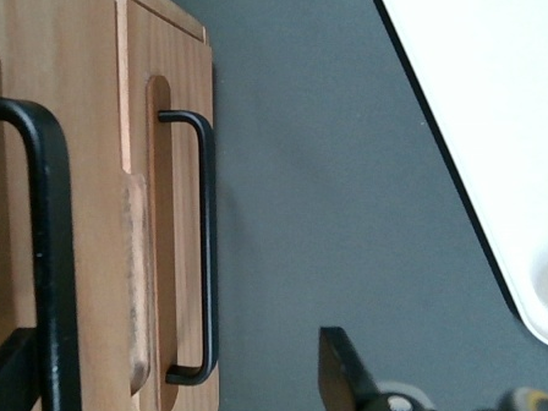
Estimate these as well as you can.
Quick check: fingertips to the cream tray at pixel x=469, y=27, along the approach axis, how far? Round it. ~21 centimeters
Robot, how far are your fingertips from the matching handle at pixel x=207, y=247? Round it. ~12 centimeters
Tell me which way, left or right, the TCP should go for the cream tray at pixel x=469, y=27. right
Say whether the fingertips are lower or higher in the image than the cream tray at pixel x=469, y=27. lower
